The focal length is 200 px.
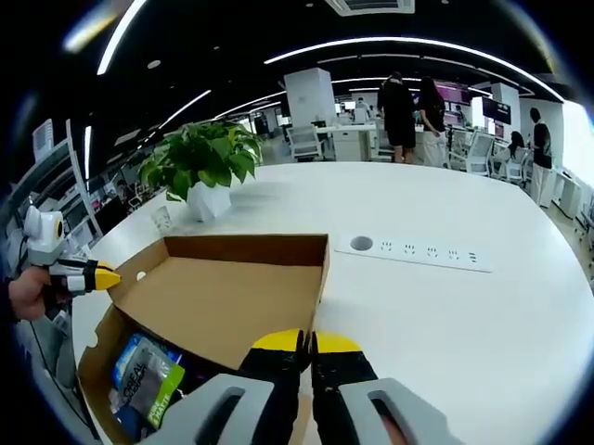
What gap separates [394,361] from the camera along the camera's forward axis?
166mm

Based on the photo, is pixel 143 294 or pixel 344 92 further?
pixel 344 92

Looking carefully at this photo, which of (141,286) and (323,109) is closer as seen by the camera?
(141,286)

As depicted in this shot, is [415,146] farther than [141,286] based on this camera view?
Yes

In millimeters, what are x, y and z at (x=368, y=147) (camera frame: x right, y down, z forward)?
(999, -1448, 2800)

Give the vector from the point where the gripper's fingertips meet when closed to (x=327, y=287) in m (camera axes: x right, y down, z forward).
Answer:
(0.020, 0.017, 0.147)

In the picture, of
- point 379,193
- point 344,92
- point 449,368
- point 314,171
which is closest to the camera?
point 449,368

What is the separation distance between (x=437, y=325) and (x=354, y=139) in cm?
290.3

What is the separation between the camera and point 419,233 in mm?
338

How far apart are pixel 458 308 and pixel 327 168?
72.2 centimetres

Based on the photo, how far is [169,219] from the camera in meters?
0.55

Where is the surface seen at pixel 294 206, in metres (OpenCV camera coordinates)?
(-0.029, -0.085, 0.521)

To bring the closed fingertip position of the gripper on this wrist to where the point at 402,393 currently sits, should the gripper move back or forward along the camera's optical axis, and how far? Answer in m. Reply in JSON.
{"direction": "back", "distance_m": 0.082}

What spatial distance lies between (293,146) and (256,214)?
9.156 feet

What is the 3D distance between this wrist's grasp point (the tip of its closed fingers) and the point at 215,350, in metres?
0.09

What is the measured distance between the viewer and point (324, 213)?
0.46m

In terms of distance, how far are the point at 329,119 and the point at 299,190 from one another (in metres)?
4.92

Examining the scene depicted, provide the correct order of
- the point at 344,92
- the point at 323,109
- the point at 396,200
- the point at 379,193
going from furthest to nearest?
the point at 344,92
the point at 323,109
the point at 379,193
the point at 396,200

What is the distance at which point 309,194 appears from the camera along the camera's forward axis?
0.58 metres

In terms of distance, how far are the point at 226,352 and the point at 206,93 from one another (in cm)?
568.3

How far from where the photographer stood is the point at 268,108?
4667 mm

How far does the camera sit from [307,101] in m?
4.23

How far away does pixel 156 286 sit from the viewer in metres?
0.22

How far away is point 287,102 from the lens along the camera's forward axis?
4.48m

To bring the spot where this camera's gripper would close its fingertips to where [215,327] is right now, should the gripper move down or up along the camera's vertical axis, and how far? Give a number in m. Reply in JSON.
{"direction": "down", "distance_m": 0.028}

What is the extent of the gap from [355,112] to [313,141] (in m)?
2.60

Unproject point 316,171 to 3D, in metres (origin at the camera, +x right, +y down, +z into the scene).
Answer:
(0.042, -0.270, 0.769)
